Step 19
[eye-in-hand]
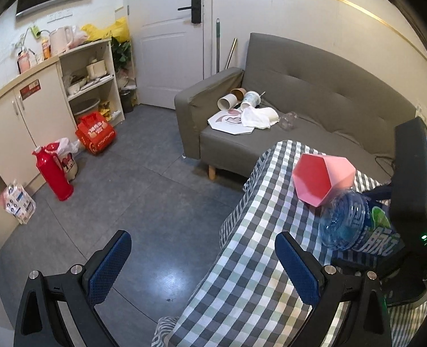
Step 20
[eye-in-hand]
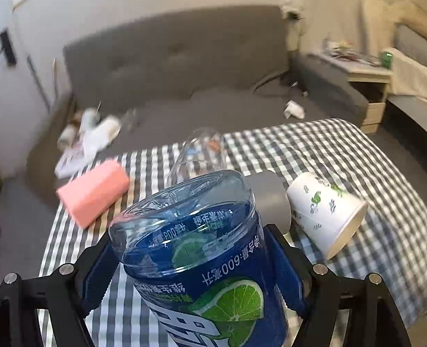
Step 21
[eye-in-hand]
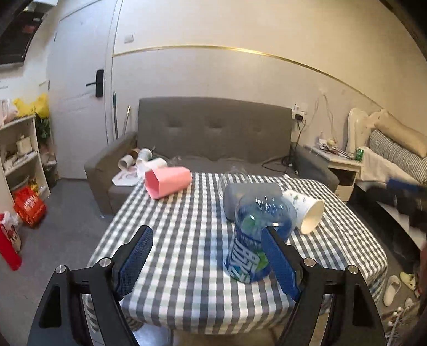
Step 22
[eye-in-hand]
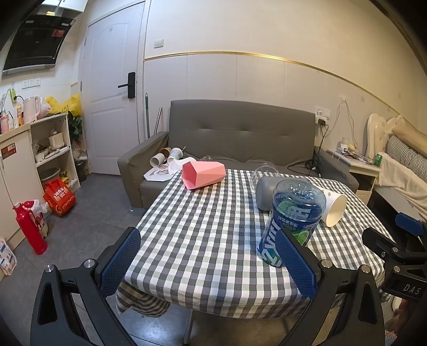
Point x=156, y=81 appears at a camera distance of 45.3 inches.
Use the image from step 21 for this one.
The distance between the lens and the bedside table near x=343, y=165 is 40.7 inches.
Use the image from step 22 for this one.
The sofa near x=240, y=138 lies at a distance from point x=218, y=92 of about 16.3 inches.
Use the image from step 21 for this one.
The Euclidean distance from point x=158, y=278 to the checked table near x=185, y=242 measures 3.0 inches.
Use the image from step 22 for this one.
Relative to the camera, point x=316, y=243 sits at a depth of 8.8 inches.
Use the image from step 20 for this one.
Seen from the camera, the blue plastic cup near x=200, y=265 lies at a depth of 2.5 inches.
